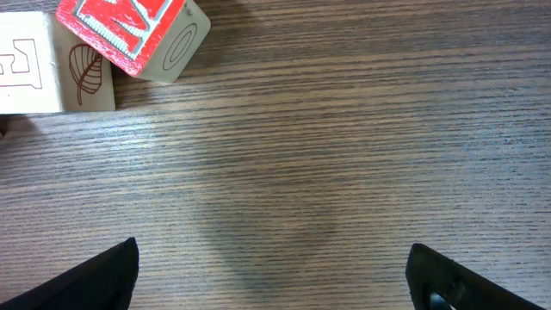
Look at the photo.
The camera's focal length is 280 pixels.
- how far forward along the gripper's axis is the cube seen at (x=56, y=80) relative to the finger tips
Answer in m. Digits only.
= 0.017
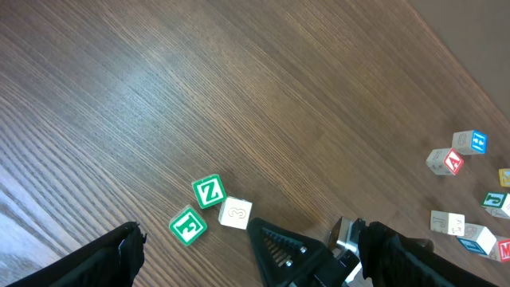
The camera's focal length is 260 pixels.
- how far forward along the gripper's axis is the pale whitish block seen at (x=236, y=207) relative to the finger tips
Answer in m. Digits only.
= 0.154
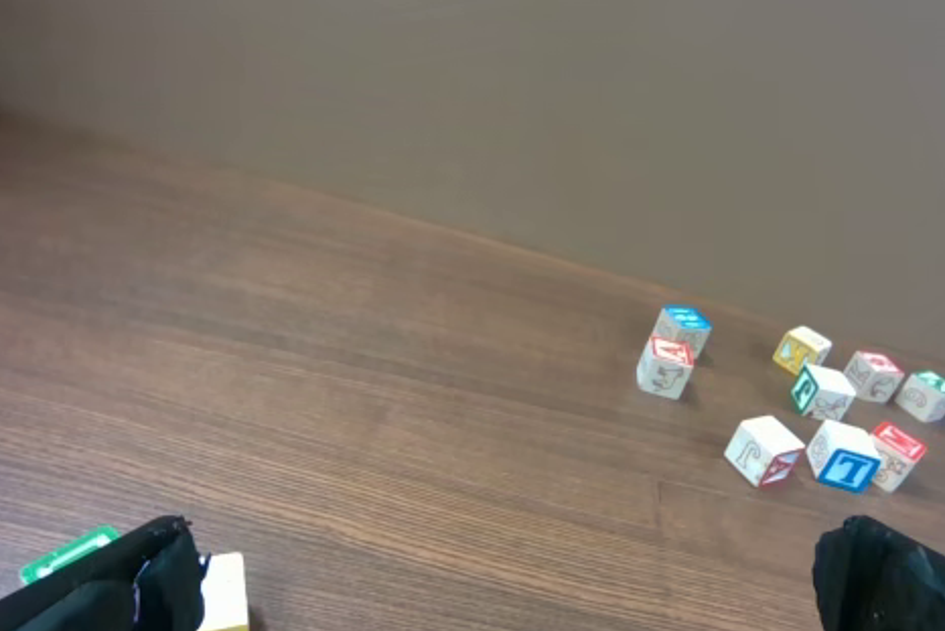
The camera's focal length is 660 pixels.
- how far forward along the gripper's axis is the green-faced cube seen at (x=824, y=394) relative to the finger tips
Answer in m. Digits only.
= 0.333
